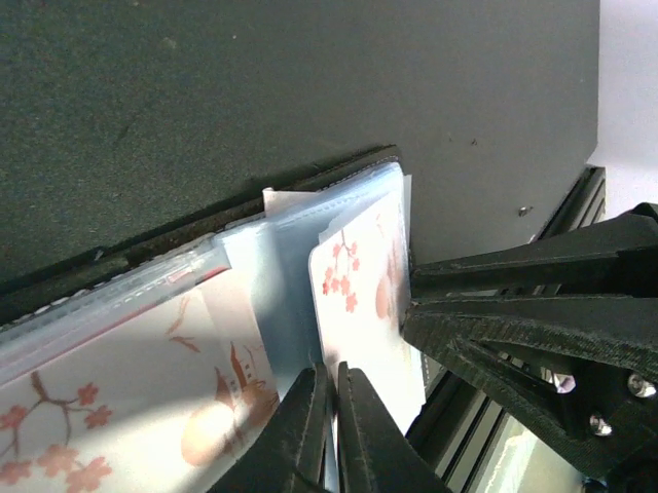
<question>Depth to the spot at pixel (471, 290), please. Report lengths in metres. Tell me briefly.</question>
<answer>Somewhere near 0.139 m.</answer>
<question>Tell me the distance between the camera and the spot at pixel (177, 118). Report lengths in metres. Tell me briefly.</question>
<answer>It's about 0.081 m away.</answer>
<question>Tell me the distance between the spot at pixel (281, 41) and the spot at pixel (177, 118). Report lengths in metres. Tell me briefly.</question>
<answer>I get 0.037 m.</answer>
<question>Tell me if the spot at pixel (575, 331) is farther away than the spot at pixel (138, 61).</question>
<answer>yep</answer>
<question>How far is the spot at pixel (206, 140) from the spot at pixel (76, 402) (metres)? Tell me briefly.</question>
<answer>I get 0.055 m.</answer>
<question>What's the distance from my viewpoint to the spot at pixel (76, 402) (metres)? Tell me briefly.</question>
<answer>I'd estimate 0.062 m.</answer>
